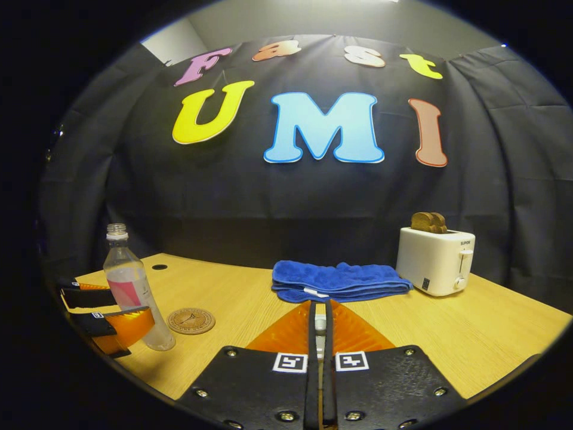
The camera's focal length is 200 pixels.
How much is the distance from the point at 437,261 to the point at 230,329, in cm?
42.5 cm.

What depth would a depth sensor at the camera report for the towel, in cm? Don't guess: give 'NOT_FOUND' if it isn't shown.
41.8 cm.

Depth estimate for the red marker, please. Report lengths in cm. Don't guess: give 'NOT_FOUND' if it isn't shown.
NOT_FOUND

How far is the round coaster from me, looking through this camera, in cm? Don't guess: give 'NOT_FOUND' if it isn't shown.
24.8 cm.

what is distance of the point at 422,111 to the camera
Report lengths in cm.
49.1 cm.

